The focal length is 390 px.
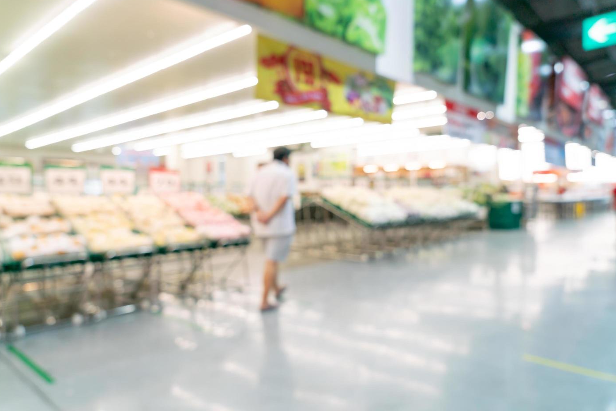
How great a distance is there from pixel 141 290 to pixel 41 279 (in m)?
1.07

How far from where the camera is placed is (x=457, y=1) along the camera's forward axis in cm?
763

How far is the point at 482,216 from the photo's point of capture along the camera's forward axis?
12.1 metres

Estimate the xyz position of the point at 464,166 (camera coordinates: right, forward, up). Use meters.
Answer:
(6.02, 14.83, 1.49)

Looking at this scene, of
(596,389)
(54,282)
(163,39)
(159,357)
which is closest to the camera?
(596,389)

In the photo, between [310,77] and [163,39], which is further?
[163,39]

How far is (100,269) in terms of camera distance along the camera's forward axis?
3933 millimetres

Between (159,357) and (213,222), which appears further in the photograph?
(213,222)

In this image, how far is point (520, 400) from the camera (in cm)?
227

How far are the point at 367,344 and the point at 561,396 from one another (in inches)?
51.8

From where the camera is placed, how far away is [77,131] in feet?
47.4

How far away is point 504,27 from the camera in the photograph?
931 cm

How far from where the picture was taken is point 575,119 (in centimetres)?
1152

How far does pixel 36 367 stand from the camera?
109 inches

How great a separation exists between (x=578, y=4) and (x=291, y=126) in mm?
10747

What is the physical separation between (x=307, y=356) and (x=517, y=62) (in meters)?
10.1

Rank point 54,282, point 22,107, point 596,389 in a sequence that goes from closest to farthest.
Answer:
point 596,389 → point 54,282 → point 22,107

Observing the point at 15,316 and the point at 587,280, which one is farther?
the point at 587,280

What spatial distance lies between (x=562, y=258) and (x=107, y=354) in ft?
24.6

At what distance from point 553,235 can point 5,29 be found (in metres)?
13.2

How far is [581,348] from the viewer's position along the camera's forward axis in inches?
120

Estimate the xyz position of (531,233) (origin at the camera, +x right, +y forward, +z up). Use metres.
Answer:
(6.52, 11.30, -0.82)

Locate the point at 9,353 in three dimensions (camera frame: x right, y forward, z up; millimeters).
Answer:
(-2306, 3036, -1144)
